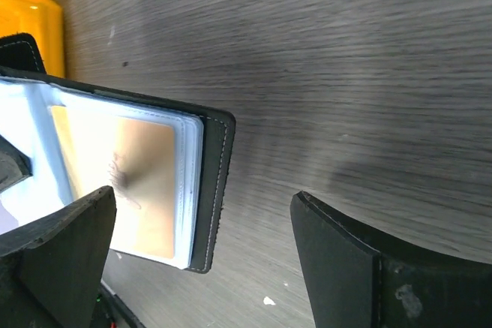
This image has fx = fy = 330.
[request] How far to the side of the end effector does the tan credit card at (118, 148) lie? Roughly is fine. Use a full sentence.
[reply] The left/right displacement of the tan credit card at (118, 148) relative to the tool tip is 4 centimetres left.
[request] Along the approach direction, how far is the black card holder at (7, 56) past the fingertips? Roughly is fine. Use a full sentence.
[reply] In the gripper's forward direction, the gap from the tips to the black card holder at (7, 56) measures 7 centimetres.
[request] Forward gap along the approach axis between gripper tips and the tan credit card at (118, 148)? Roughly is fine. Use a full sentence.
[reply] Only counting the approach direction, the tan credit card at (118, 148) is forward of the fingertip plane by 1 centimetre.
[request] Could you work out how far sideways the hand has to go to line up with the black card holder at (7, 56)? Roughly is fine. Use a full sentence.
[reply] Seen from the wrist camera, the black card holder at (7, 56) is offset from the fingertips by 10 centimetres left.
